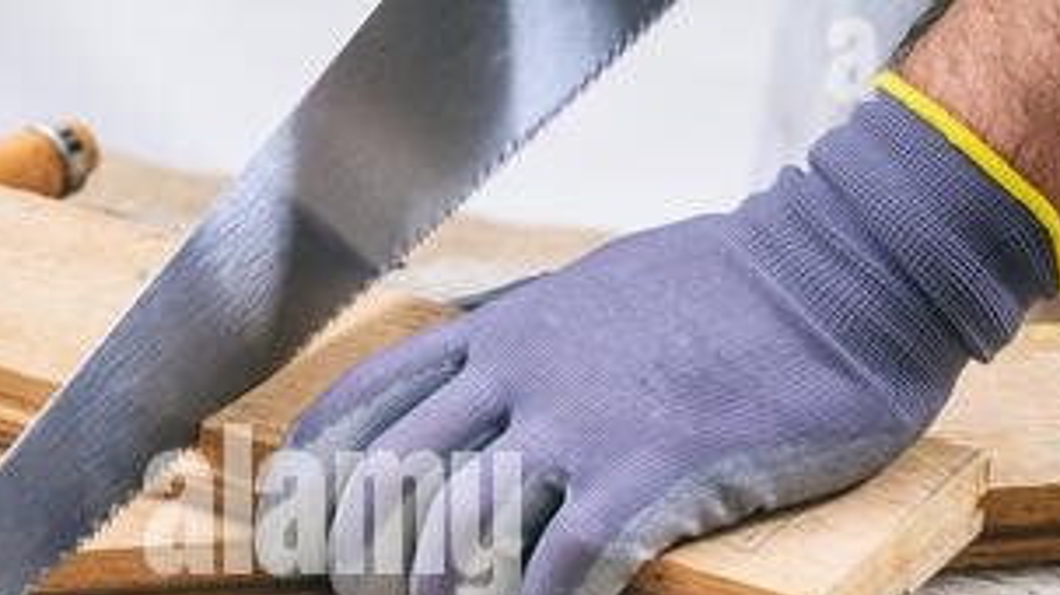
I want to know how far the wooden plank seen at (64,309) is from the grey work glove seen at (659,397).
A) 18.5 centimetres B) 84.4 centimetres C) 8.6 centimetres D) 39.5 centimetres
-> A)
Range to the grey work glove?
A) 30.4 centimetres B) 61.1 centimetres C) 123.0 centimetres D) 15.1 centimetres
-> B)
the depth at the yellow glove cuff?
A) 88.4 centimetres B) 61.9 centimetres
-> B)
Checking: how far is the wooden plank seen at (64,309) from my camera right now?
A) 110.9 centimetres B) 172.6 centimetres C) 71.3 centimetres
-> C)
